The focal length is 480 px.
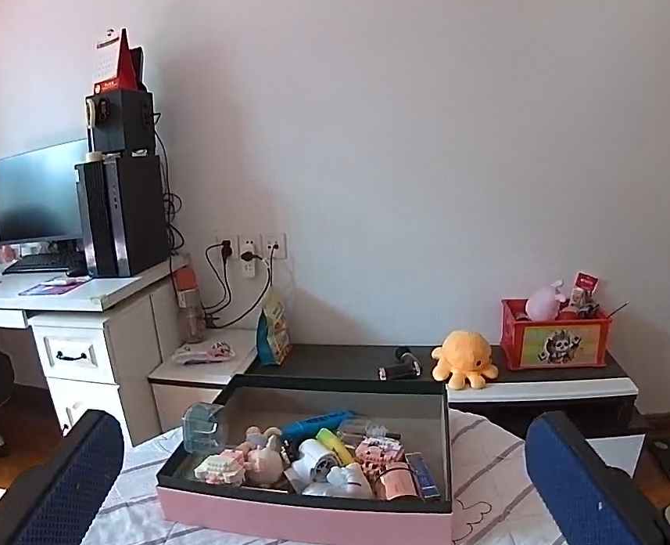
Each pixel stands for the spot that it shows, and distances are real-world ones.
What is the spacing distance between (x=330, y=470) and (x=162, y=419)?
117.6cm

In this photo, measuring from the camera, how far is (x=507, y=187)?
149.7 centimetres

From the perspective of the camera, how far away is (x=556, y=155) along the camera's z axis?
144.9 centimetres

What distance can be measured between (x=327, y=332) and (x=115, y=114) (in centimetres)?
102.8

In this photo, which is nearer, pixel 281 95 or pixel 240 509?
pixel 240 509

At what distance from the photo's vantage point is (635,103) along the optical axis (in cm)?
136.1

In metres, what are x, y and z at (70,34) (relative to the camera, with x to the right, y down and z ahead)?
(-1.086, -0.995, 1.604)

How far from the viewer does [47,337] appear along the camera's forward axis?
124.1 centimetres

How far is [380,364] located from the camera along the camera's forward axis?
151.1cm

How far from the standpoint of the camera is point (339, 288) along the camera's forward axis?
165.0 cm

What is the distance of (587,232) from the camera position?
1.483 meters

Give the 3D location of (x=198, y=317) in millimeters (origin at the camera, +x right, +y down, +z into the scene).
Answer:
(-480, 158, 1644)

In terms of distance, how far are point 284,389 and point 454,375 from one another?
0.834m

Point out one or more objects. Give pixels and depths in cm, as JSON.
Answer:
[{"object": "shallow pink-sided box", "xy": [307, 515], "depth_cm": 39.3}]

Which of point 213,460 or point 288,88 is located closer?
point 213,460

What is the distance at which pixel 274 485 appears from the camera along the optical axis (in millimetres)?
459

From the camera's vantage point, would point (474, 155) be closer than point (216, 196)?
Yes

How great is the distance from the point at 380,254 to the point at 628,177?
92.4cm
